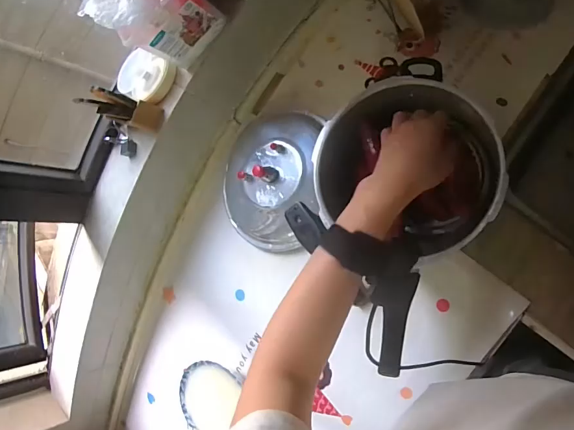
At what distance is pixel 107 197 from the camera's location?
26.73 inches

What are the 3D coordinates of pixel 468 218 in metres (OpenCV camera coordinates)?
(0.243, 0.001, 0.502)

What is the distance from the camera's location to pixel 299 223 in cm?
63.9

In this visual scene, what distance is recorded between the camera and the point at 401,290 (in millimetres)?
481

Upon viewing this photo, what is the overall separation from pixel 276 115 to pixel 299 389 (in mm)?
536

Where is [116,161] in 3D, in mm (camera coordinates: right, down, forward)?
(-317, -106, 681)

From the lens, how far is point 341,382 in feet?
2.023

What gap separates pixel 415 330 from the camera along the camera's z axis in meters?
0.541

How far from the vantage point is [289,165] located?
658 millimetres

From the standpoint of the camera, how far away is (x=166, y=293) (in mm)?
816

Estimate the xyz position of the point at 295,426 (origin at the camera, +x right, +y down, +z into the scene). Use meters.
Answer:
(-0.001, 0.157, 0.272)

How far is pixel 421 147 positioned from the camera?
39.5 cm

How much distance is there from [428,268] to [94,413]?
85.6cm

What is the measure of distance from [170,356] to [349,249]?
50.9 centimetres

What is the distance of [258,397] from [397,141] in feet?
0.937

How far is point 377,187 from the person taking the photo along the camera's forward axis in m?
0.373
